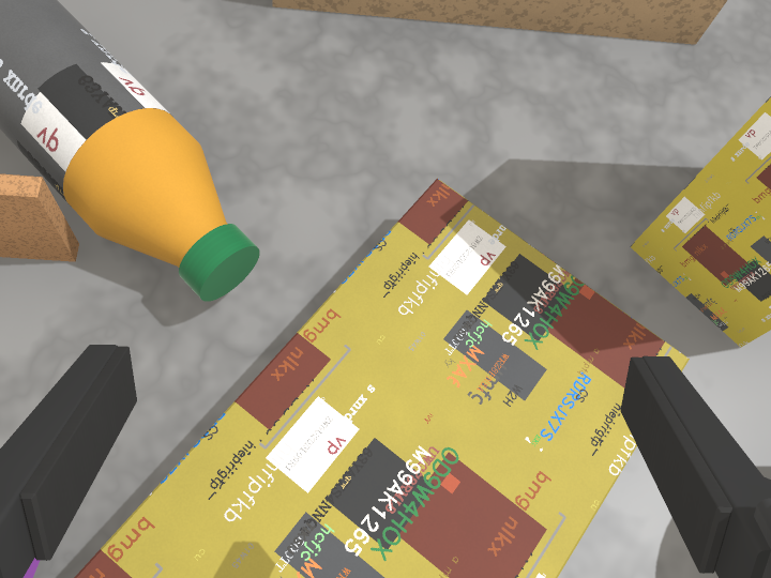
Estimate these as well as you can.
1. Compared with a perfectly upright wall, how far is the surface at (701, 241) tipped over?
roughly 0°
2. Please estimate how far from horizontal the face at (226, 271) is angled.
roughly 90°
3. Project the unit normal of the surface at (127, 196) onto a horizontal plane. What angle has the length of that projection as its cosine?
roughly 50°
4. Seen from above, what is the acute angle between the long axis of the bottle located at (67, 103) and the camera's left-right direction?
roughly 45°
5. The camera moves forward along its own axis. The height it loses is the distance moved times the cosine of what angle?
roughly 25°
